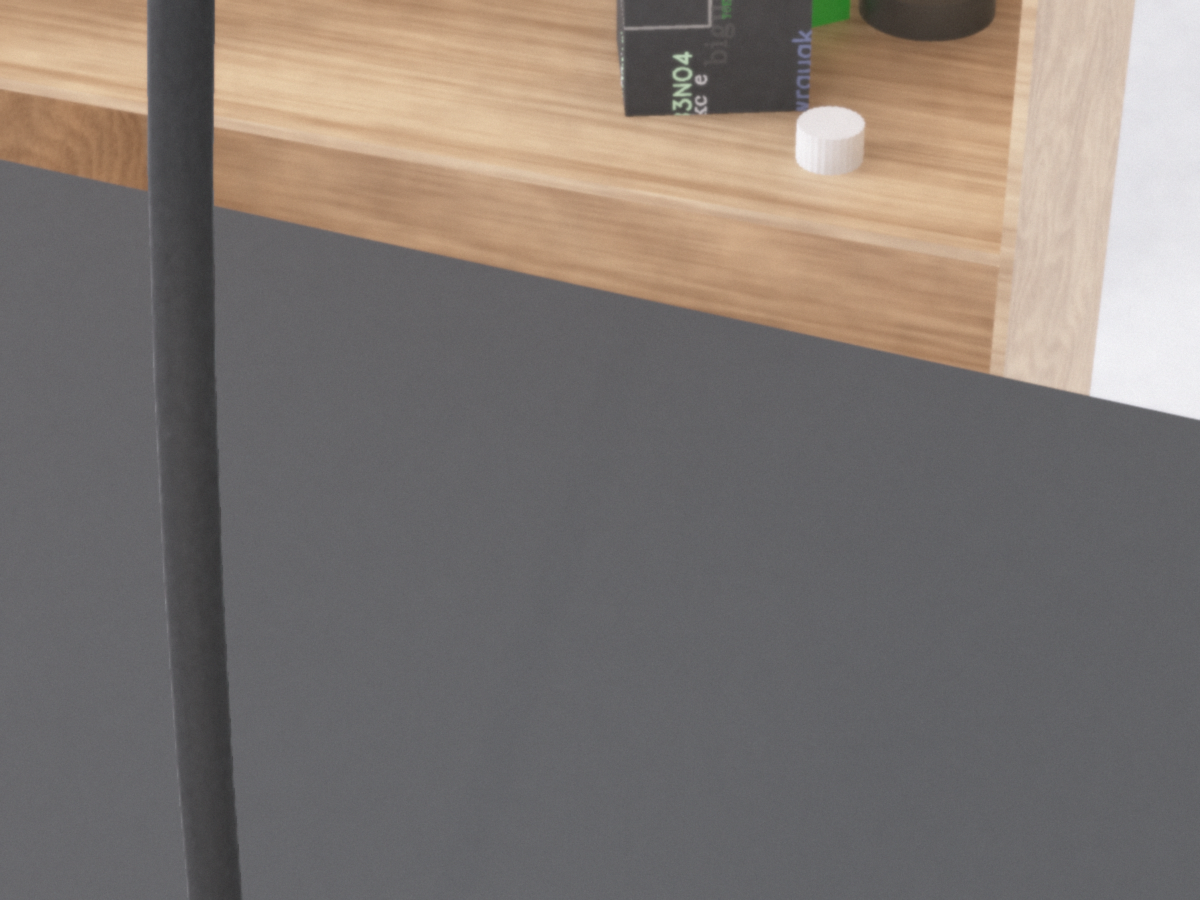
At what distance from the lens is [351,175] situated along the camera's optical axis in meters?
1.593

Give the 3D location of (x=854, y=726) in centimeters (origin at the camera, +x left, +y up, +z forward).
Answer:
(-6.5, -7.0, 70.7)

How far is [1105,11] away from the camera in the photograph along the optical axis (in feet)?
4.175

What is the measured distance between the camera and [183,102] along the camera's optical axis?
1.180 ft

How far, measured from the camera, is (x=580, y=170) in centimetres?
122.0

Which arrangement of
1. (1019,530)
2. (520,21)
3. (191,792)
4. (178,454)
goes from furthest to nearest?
(520,21)
(1019,530)
(191,792)
(178,454)

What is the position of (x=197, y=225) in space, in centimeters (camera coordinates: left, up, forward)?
(5.4, 3.0, 37.1)

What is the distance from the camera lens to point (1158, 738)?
0.702 metres

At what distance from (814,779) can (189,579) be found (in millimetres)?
315

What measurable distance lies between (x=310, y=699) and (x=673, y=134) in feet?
1.891

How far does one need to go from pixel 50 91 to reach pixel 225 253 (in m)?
0.431

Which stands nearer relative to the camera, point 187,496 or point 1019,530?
point 187,496

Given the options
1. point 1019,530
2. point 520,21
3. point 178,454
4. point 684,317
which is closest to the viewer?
point 178,454

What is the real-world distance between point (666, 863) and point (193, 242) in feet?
1.081

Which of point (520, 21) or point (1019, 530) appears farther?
point (520, 21)

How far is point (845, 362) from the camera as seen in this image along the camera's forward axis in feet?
2.752

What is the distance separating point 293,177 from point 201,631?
1.219 meters

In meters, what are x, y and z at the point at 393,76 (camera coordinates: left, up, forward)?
(0.096, 0.174, 1.291)

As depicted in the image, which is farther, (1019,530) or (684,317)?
(684,317)

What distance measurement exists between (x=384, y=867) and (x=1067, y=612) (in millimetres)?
200

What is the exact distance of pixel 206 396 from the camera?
38.7 cm

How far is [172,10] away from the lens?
35.3 cm

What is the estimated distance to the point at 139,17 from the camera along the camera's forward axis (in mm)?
1341
